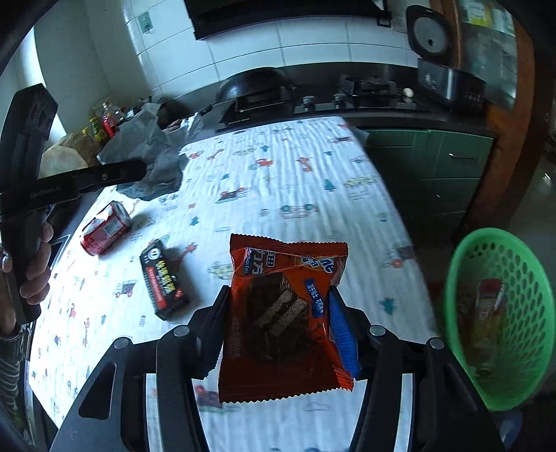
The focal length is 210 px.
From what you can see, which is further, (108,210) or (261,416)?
(108,210)

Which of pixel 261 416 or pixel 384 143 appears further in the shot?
pixel 384 143

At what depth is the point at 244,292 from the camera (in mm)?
108

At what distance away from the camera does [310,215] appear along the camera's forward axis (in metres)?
0.276

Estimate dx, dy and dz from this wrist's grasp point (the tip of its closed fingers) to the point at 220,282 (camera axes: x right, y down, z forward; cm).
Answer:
(-6.5, 1.6, 10.7)

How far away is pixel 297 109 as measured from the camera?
61.1cm

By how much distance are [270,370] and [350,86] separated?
34.80 inches

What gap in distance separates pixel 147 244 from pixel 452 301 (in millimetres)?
436

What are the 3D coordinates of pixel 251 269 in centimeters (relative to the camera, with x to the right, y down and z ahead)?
(-1.4, 1.8, 11.8)

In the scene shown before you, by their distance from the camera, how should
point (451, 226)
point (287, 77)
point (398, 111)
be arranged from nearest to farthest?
point (398, 111) → point (287, 77) → point (451, 226)

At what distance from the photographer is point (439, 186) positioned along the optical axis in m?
0.674

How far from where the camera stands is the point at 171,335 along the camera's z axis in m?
0.070

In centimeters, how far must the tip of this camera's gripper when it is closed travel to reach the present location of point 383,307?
11.9

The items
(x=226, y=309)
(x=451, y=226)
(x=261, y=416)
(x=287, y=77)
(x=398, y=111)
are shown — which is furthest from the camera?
(x=451, y=226)

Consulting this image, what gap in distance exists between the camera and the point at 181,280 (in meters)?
0.249

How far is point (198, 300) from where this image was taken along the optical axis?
0.739 feet

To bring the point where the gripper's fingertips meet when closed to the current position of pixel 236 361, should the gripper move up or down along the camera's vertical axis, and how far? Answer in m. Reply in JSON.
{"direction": "down", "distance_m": 0.020}

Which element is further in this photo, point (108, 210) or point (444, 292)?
point (108, 210)

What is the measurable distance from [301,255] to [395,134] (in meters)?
0.640

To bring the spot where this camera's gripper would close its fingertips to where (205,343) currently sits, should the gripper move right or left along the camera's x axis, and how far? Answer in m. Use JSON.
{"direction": "left", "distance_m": 0.029}

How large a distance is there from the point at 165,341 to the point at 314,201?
0.260m

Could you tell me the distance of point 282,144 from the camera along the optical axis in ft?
1.387

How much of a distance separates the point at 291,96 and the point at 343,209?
618mm

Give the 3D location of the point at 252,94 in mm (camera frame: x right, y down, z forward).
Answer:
(-89, -519, 652)

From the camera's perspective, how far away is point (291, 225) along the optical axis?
271mm

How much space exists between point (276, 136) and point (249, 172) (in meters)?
0.149

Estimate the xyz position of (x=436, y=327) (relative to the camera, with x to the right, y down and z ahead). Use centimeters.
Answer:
(15.7, 8.9, 15.3)
